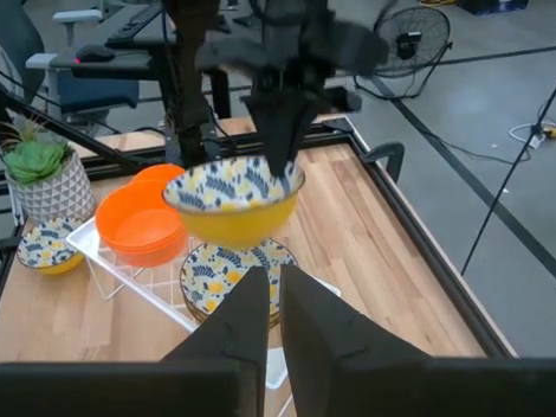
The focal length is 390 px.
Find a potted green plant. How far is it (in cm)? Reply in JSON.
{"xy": [45, 173], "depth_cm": 67.5}
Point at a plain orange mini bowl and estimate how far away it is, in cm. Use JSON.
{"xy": [140, 225], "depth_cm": 51.8}
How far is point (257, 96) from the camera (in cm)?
35.0
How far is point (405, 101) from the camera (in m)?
2.742
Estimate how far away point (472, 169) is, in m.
2.146
